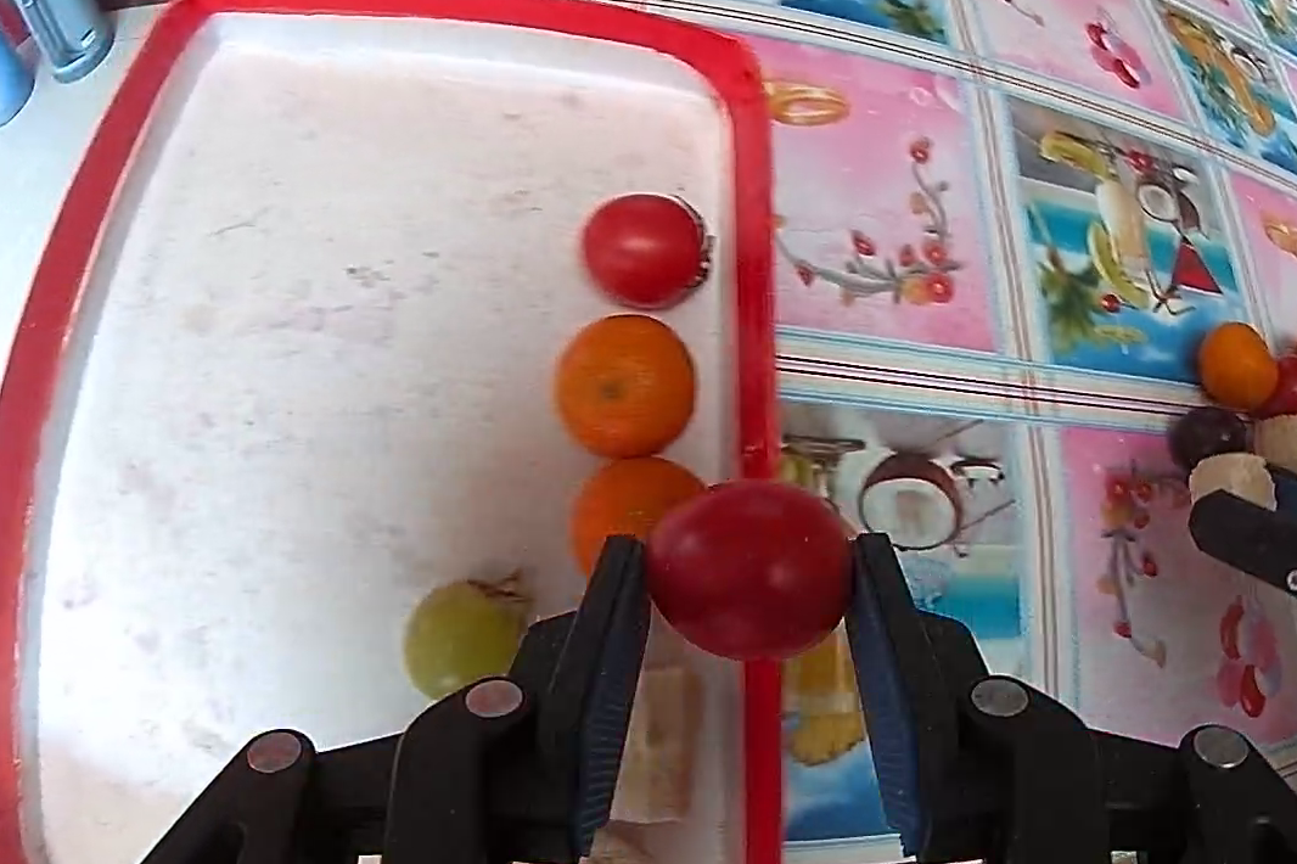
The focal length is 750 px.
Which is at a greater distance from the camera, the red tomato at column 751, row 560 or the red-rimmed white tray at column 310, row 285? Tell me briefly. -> The red-rimmed white tray lies farther out.
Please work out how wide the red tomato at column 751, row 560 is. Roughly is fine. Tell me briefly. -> Maybe 31 millimetres.
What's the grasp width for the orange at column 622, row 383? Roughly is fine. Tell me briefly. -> Close to 34 millimetres.
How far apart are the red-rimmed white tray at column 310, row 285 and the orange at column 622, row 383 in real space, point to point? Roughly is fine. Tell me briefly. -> My estimate is 97 millimetres.
